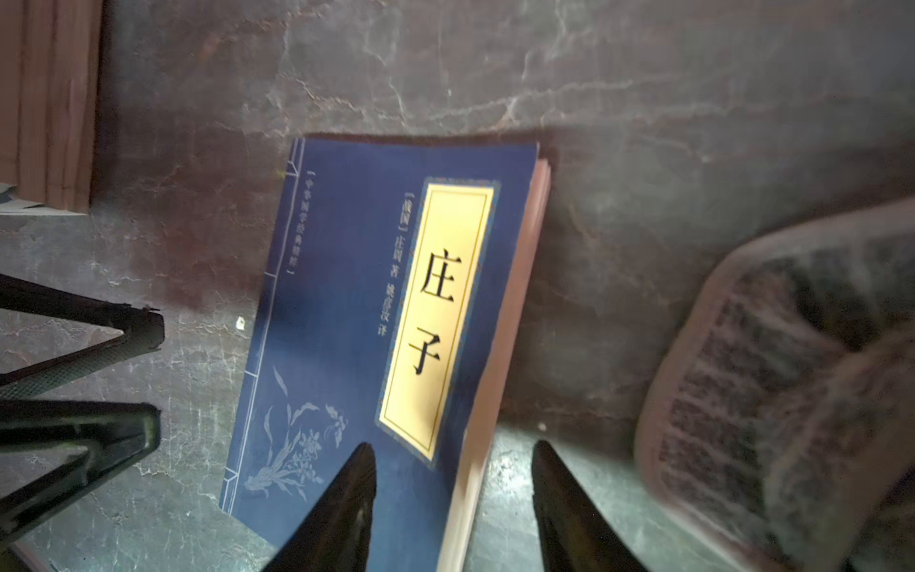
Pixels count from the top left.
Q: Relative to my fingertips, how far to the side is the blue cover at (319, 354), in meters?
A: 0.065 meters to the left, roughly.
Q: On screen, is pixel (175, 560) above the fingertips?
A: No.
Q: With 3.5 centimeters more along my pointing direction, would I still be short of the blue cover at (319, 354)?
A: yes
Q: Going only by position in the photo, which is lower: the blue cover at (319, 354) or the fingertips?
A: The fingertips are lower in the photo.
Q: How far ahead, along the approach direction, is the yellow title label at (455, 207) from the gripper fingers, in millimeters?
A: Something like 59 millimeters.
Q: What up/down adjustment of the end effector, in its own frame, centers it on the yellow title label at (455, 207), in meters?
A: Go 0.057 meters up.
